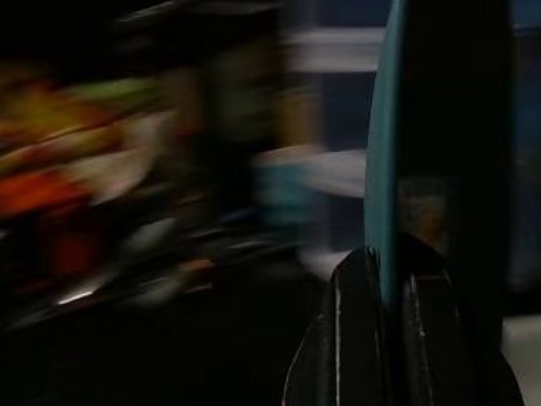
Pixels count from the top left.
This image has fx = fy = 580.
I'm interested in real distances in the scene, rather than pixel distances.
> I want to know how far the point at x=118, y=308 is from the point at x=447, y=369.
around 46.3 cm
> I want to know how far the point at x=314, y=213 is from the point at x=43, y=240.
around 24.8 cm
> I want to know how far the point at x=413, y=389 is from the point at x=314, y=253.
around 46.9 cm
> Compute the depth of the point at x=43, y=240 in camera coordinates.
around 55.4 cm
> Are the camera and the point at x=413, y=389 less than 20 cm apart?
yep
